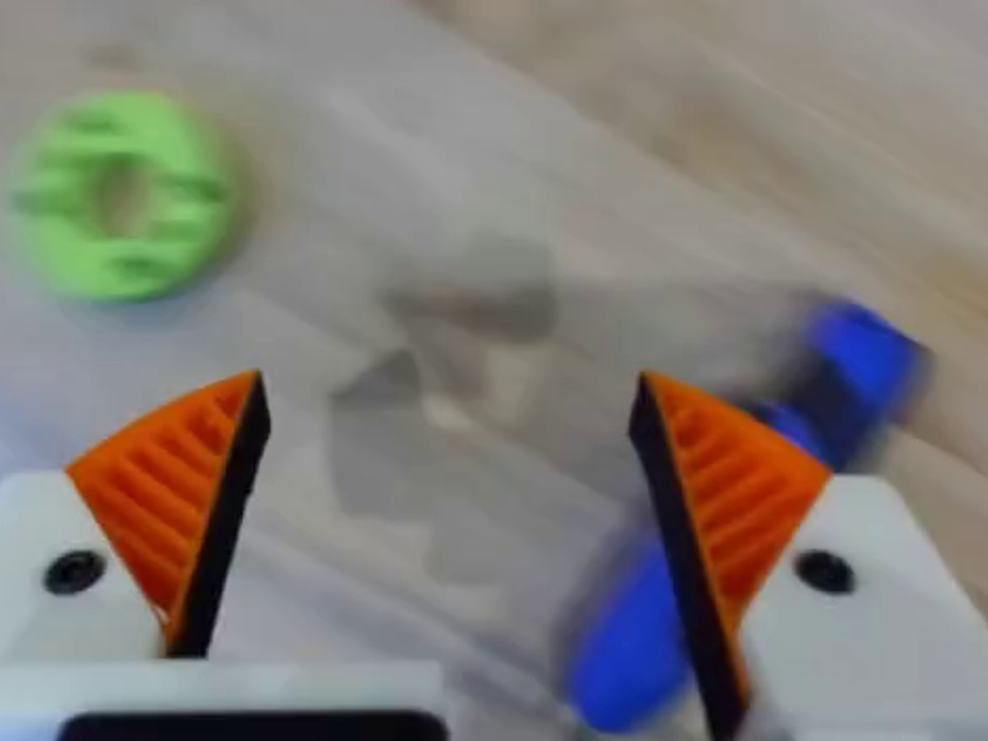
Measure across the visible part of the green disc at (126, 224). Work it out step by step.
True size: about 8.8 cm
Opposite edges: (126, 93), (126, 298)
Size in the image = 298 - 93 = 205 px
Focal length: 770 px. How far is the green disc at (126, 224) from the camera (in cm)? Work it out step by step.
Distance from the camera = focal length * true size / size in the image = 770 * 8.8 / 205 = 33.1 cm
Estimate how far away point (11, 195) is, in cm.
35.2
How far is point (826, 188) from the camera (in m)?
0.34
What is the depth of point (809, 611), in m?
0.12
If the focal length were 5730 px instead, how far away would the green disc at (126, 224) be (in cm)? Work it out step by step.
Distance from the camera = focal length * true size / size in the image = 5730 * 8.8 / 205 = 246.0 cm
